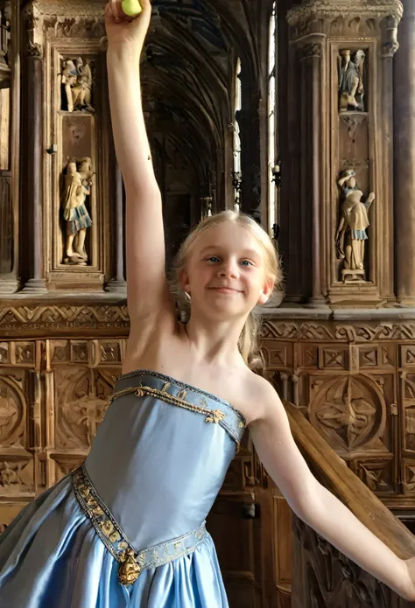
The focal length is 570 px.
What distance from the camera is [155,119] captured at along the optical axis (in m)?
18.0

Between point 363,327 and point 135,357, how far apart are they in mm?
3804

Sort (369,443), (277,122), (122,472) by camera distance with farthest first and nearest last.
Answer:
1. (277,122)
2. (369,443)
3. (122,472)

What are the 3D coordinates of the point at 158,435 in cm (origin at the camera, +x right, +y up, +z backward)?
(-11, -30, -127)

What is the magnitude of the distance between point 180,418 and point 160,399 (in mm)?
64

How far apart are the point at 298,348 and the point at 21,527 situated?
3811mm

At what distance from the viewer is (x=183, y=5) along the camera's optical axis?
412 inches

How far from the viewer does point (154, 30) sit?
459 inches

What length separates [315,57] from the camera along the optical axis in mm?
5234

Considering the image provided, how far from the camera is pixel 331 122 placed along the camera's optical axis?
519 cm

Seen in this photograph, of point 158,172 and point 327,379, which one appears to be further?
point 158,172

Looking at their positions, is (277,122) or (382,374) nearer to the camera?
(382,374)

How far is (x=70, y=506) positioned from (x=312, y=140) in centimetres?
461

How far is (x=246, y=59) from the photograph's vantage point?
996 centimetres

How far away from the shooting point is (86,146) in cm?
551

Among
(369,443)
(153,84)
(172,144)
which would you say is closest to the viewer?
(369,443)

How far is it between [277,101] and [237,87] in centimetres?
633

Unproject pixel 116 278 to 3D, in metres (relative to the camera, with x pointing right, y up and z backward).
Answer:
(-0.90, 0.25, -5.59)

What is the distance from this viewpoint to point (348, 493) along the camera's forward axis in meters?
1.78

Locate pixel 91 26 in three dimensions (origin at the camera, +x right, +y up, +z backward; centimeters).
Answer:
(-113, 269, -548)

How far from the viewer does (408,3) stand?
532 centimetres

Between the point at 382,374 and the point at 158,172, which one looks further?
the point at 158,172

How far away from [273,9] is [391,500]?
660 cm
